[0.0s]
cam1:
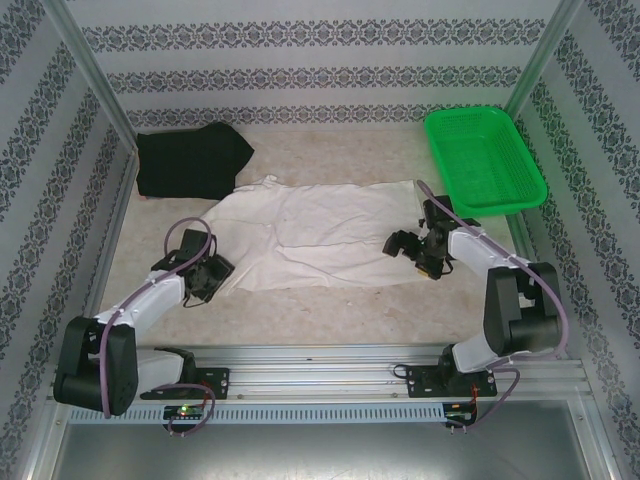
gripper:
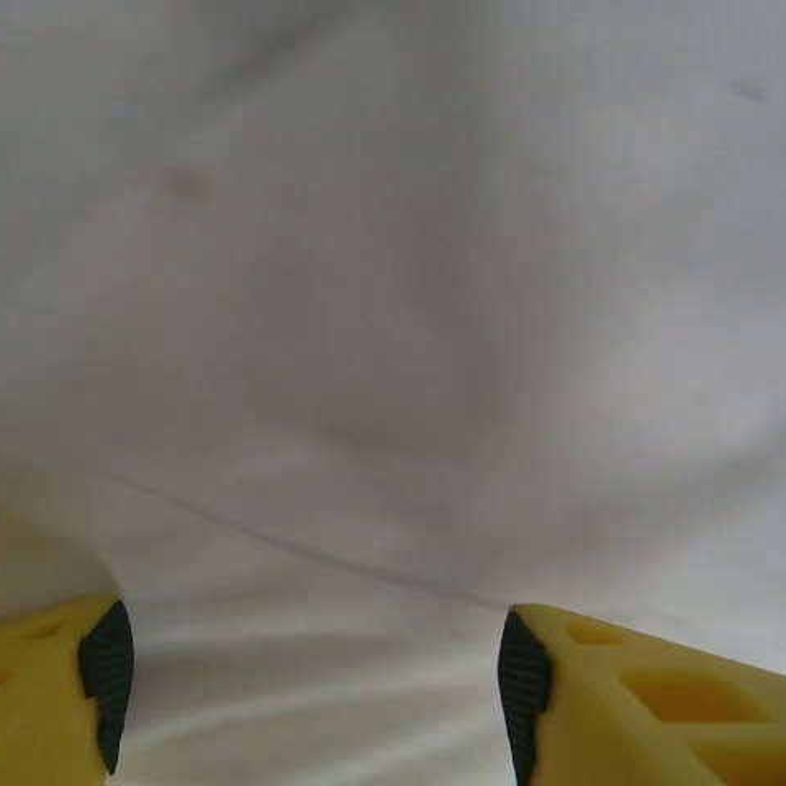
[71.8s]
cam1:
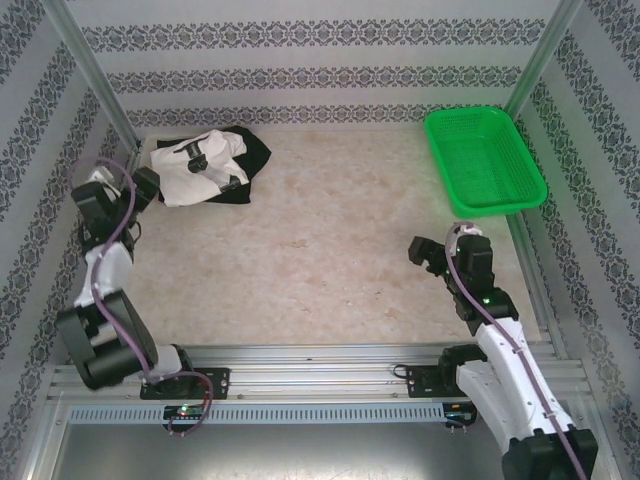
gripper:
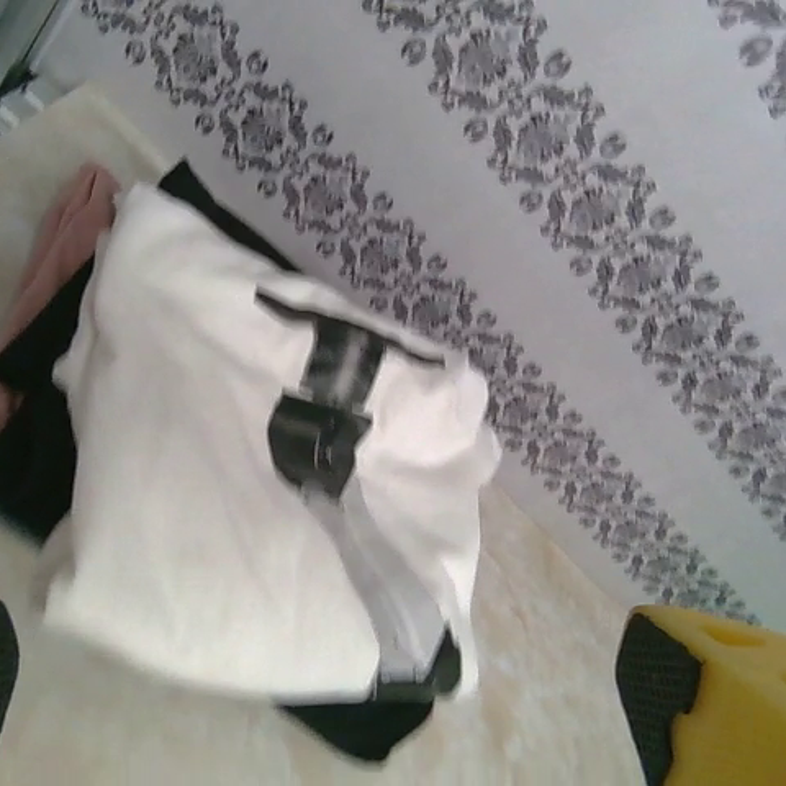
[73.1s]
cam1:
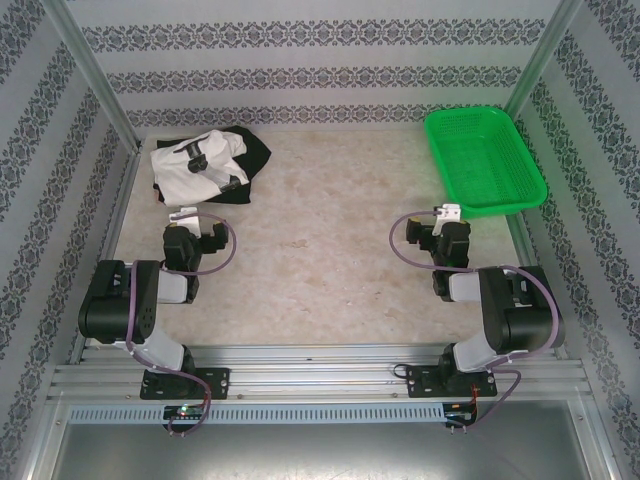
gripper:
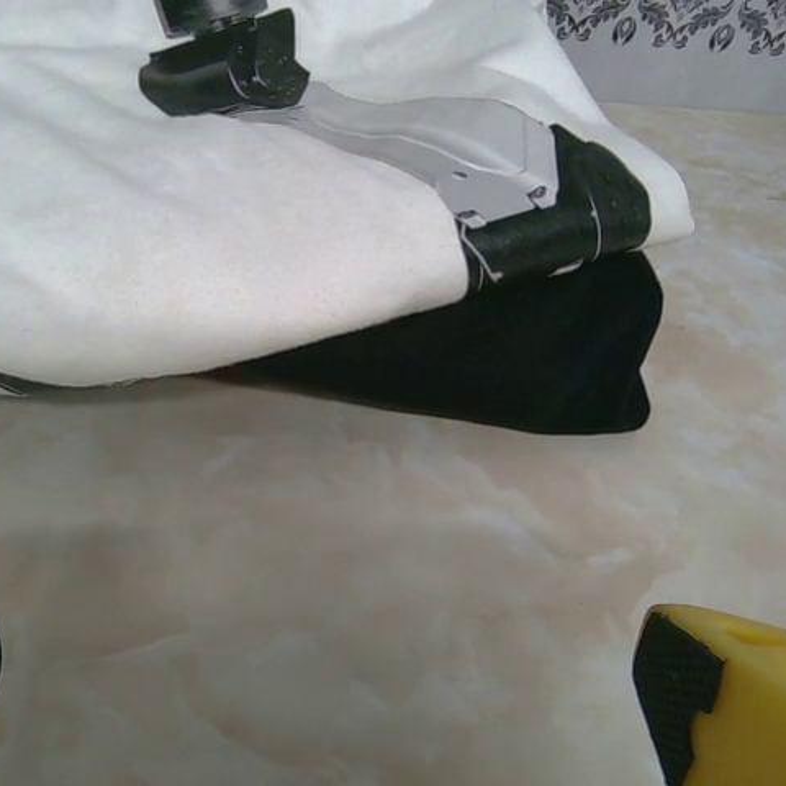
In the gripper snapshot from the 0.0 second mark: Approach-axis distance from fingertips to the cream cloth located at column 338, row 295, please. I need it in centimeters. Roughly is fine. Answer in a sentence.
The cream cloth located at column 338, row 295 is 3 centimetres ahead.
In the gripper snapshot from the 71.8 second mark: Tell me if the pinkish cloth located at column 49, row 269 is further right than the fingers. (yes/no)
No
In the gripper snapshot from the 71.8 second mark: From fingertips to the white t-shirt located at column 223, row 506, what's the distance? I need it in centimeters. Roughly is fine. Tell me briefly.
17 centimetres from the fingertips.
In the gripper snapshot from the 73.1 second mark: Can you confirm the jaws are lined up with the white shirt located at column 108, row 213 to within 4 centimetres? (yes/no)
No
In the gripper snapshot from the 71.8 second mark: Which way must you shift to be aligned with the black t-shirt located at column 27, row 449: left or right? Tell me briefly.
Left, as far as I can tell.
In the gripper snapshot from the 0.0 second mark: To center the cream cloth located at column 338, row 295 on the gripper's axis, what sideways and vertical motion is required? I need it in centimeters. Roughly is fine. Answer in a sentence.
Go 0 centimetres to the right and 4 centimetres up.
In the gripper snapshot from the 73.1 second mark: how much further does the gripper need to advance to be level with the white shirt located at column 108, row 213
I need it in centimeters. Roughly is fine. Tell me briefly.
Approx. 10 centimetres.
